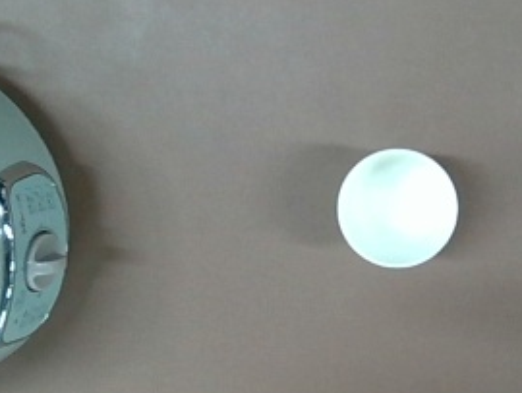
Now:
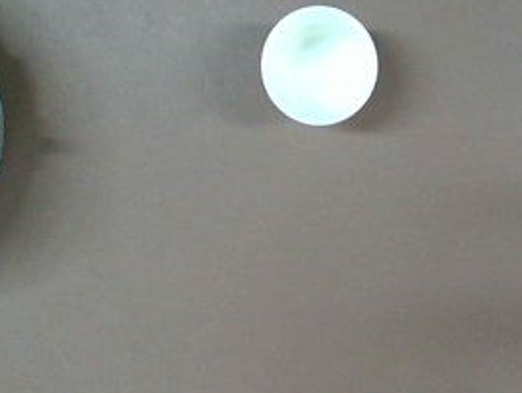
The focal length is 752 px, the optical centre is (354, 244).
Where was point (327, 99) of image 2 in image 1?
[403, 240]
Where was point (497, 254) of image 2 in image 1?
out of view
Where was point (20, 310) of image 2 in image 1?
out of view
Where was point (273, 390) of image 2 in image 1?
out of view
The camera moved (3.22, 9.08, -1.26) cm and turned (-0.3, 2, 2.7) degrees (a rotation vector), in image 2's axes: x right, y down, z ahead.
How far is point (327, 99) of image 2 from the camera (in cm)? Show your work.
Match in image 1: (403, 240)
Lens distortion: small
Without the rotation = (403, 240) rotated by (0.3, -2, -2.7) degrees = (376, 234)
Parallax in y = 234 - 99 = 135 px
Pixels from centre = 234 - 244 = -10 px
Depth = (focal length × move down - pixels from centre × move ahead) / parallax = (752 × 9.08 - (-10) × (-1.26)) / 135 = (6828.16 - 12.6) / 135 = 6815.56 / 135 = 50.5 cm
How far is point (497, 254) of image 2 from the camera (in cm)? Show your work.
Match in image 1: out of view, so can't triangulate
Depth by eye ≈ 60.4 cm
